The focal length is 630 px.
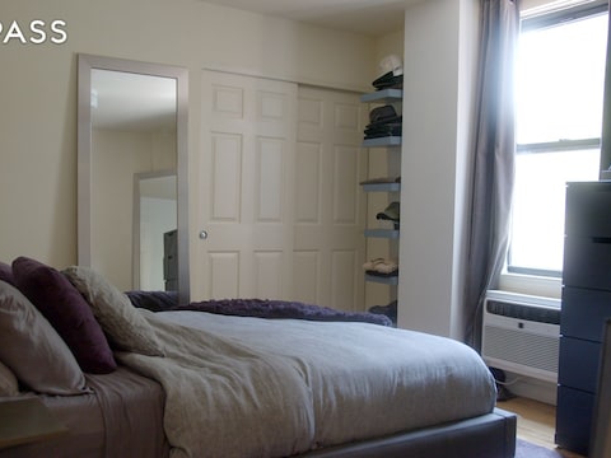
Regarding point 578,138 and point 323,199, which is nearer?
point 578,138

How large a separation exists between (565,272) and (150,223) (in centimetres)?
255

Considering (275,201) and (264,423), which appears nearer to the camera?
(264,423)

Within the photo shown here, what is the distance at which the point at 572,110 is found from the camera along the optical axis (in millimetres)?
3917

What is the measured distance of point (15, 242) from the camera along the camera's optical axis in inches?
148

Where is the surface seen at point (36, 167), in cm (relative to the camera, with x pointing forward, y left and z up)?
(381, 167, 38)

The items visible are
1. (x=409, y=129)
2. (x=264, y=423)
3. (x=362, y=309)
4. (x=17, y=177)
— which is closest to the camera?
(x=264, y=423)

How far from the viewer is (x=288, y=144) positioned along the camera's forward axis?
16.0 feet

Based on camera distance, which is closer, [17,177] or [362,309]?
[17,177]

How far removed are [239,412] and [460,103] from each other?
116 inches

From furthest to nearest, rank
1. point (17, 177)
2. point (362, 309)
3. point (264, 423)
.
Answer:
point (362, 309), point (17, 177), point (264, 423)

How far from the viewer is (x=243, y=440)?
189cm

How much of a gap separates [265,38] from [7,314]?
345 cm

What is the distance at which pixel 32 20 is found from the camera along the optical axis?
3.77m

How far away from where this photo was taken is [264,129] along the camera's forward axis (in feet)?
15.5

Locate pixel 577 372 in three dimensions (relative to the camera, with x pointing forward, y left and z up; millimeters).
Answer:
(3066, -1309, -691)

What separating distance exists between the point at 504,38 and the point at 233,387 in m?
3.13

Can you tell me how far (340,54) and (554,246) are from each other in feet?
7.51

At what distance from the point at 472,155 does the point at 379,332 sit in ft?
6.39

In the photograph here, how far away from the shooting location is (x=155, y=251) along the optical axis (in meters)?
4.18

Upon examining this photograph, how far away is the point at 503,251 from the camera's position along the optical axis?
4.09m

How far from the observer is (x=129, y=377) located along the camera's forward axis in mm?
1986

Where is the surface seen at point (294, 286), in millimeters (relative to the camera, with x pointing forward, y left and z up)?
(4949, 87, -459)
